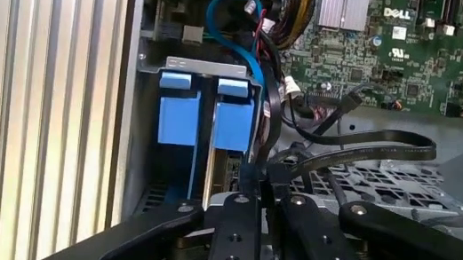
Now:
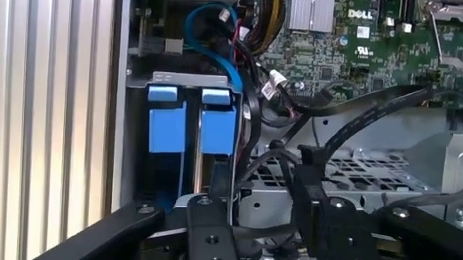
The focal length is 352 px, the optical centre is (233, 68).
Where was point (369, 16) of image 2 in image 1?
[406, 16]
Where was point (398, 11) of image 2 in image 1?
[440, 12]
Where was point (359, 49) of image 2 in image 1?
[394, 51]
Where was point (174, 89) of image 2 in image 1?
[188, 76]
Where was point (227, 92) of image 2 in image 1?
[245, 84]
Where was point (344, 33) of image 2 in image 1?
[378, 33]
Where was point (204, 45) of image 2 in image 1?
[227, 36]
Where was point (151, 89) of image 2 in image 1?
[164, 75]
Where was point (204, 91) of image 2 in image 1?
[221, 81]
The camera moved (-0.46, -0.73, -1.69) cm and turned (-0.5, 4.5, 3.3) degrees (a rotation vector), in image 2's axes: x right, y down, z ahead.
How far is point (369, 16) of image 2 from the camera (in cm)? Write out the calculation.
Match in image 1: (406, 16)
Lens distortion: small
With the camera's turn undone = (406, 16) rotated by (0.5, -4.5, -3.3) degrees = (370, 6)
Shift in y = 6 - 16 = -10 px
Pixels from centre = 6 - 68 = -62 px
Depth = (focal length · move down - pixels from centre · move ahead) / shift = (352 · (-0.73) - (-62) · (-1.69)) / (-10) = (-256.96 - 104.78) / (-10) = -361.74 / (-10) = 36.2 cm
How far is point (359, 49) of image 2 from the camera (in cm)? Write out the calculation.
Match in image 1: (394, 51)
Lens distortion: small
With the camera's turn undone = (394, 51) rotated by (0.5, -4.5, -3.3) degrees = (360, 40)
Shift in y = 40 - 49 = -9 px, too small to triangulate
Depth by eye ≈ 36.1 cm
